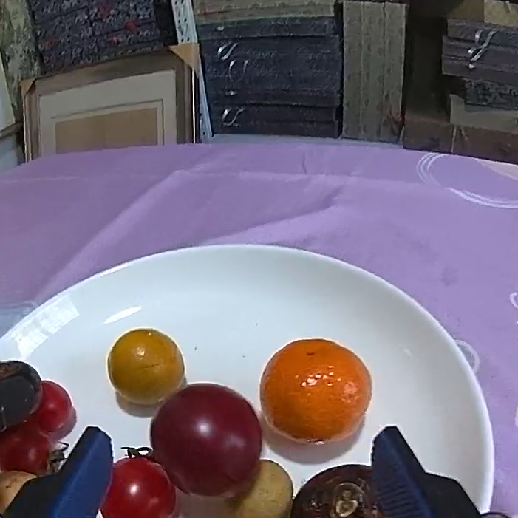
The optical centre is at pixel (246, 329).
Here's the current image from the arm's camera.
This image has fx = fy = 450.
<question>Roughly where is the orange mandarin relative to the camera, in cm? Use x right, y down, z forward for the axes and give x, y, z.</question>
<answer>(3.0, 2.7, 17.6)</answer>
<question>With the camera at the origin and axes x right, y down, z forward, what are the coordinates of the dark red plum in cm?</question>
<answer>(-1.0, 3.7, 13.8)</answer>
